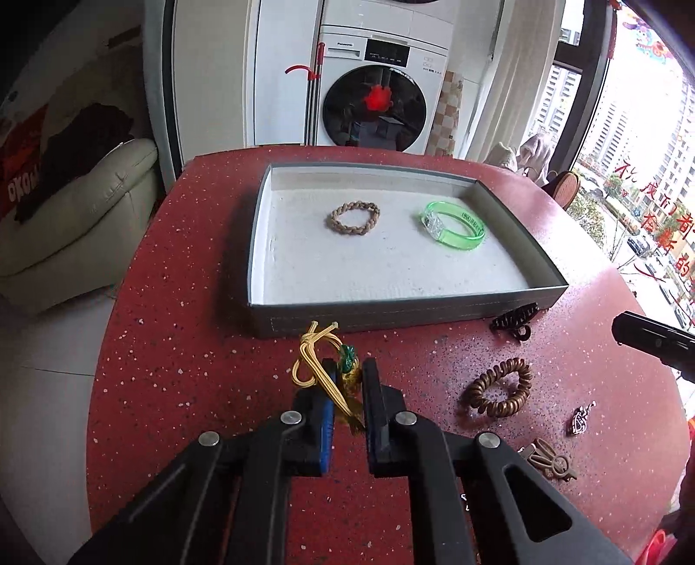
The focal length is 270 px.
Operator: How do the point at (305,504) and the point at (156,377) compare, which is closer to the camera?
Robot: the point at (305,504)
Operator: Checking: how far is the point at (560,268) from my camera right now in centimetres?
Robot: about 28.6cm
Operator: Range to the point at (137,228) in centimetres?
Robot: about 65.3cm
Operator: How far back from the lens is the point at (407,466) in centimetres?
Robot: about 6.7cm
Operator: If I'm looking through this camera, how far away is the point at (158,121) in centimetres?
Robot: about 61.4cm
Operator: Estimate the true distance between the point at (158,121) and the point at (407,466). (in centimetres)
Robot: about 111.7cm
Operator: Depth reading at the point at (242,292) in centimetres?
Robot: about 20.1cm
